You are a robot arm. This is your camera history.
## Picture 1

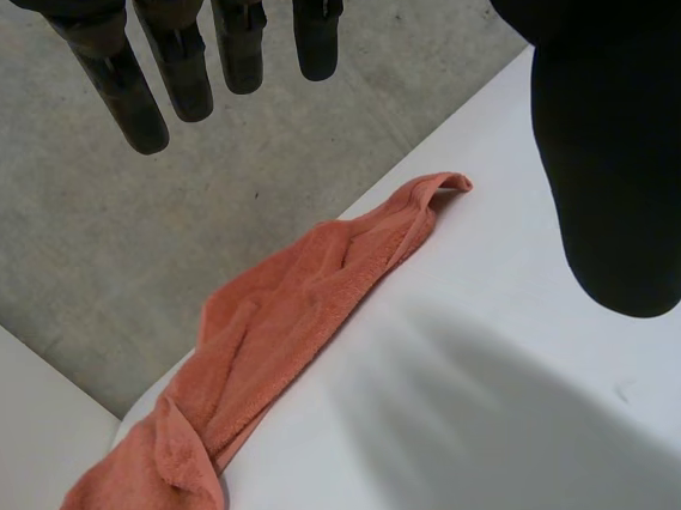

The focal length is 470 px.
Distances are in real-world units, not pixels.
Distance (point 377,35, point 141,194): 38.4 cm
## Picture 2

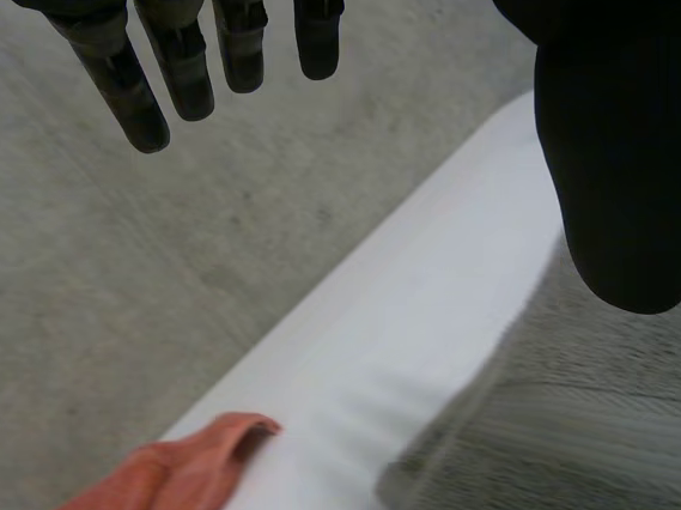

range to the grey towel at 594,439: 19.9 cm
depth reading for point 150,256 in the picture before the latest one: 63.1 cm
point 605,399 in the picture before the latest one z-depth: 18.7 cm
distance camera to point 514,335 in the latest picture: 29.1 cm
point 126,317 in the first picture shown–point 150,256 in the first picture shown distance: 9.3 cm
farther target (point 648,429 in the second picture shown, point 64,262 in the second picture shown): point 64,262 in the second picture shown
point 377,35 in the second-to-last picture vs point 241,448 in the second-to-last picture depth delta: 30.2 cm
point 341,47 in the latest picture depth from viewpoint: 75.6 cm
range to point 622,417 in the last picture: 20.0 cm
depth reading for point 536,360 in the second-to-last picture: 22.3 cm
